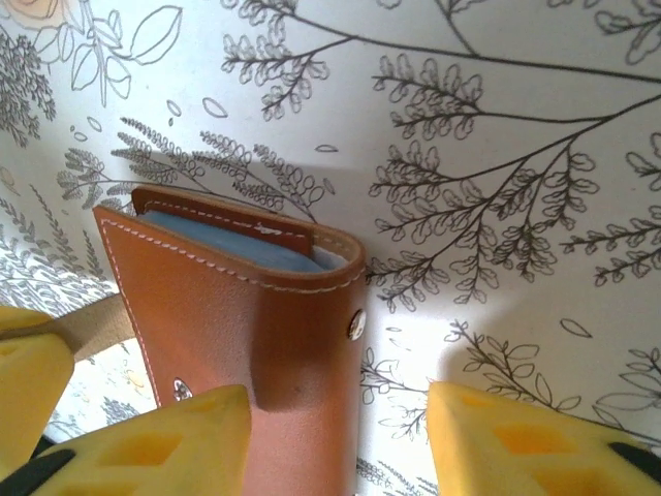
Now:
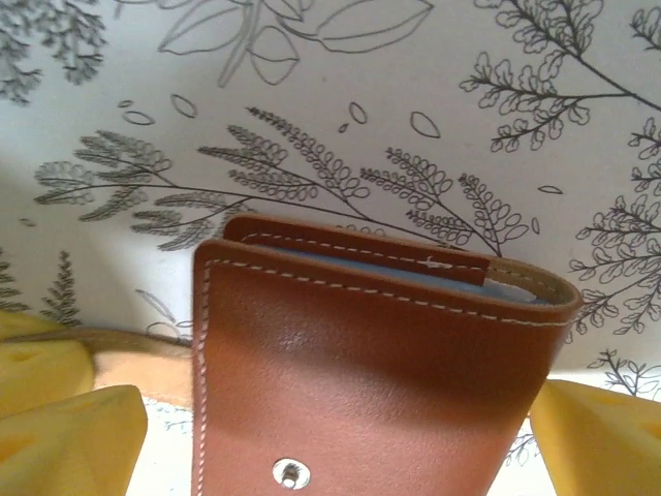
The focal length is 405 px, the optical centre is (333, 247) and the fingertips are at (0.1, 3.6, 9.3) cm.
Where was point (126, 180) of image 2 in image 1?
[90, 179]
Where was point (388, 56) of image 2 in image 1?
[172, 58]
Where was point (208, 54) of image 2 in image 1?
[91, 85]
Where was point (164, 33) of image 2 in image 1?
[70, 77]
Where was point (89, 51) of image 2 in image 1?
[48, 98]
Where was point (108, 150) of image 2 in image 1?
[76, 160]
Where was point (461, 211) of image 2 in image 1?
[267, 178]
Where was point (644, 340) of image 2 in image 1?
[493, 311]
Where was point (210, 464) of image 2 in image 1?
[155, 375]
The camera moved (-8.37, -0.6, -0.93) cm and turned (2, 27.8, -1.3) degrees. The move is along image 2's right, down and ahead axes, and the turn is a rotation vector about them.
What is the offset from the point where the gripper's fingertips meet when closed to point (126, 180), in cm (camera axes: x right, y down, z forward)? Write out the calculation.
In image 1: (90, 179)
Lens distortion: small
With the camera's turn undone = (90, 179) rotated by (-2, -27.8, 1.3) degrees = (-326, 142)
Parallax in x = -326 - 126 = -452 px
Pixels from centre = -326 - 333 = -659 px
Depth = (focal length * move right - pixels from centre * move ahead) / parallax = (405 * (-8.37) - (-659) * (-0.93)) / (-452) = (-3389.85 - 612.87) / (-452) = -4002.72 / (-452) = 8.9 cm
Right of the camera = (x - centre x) * depth / focal length = (126 - 333) * 8.9 / 405 = -4.5 cm
Down from the camera = (y - centre y) * depth / focal length = (180 - 247) * 8.9 / 405 = -1.5 cm
From the fingertips = (right, down, depth) - fingertips = (-4.5, -1.5, 8.9) - (0.1, 3.6, 9.3) = (-4.6, -5.1, -0.4) cm
Would the fingertips close on that exact spot? no
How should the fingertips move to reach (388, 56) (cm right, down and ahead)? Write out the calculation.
In image 1: (172, 58)
Lens distortion: small
With the camera's turn undone = (172, 58) rotated by (-2, -27.8, 1.3) degrees = (-126, -7)
Parallax in x = -126 - 388 = -514 px
Pixels from centre = -126 - 333 = -459 px
Depth = (focal length * move right - pixels from centre * move ahead) / parallax = (405 * (-8.37) - (-459) * (-0.93)) / (-514) = (-3389.85 - 426.87) / (-514) = -3816.72 / (-514) = 7.4 cm
Right of the camera = (x - centre x) * depth / focal length = (388 - 333) * 7.4 / 405 = 1.0 cm
Down from the camera = (y - centre y) * depth / focal length = (56 - 247) * 7.4 / 405 = -3.5 cm
From the fingertips = (right, down, depth) - fingertips = (1.0, -3.5, 7.4) - (0.1, 3.6, 9.3) = (0.9, -7.1, -1.9) cm
Would the fingertips close on that exact spot? no
